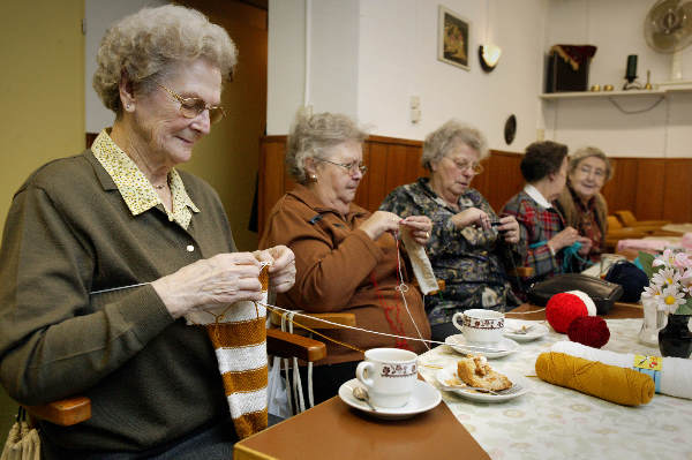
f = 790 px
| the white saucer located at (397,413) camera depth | 1.25 m |
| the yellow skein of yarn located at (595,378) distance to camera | 1.36 m |
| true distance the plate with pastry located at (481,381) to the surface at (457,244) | 1.26 m |
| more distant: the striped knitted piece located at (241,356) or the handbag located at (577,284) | the handbag |
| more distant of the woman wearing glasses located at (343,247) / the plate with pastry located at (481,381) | the woman wearing glasses |
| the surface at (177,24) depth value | 1.56 m |
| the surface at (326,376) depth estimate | 1.95 m |
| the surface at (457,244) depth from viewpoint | 2.61 m |
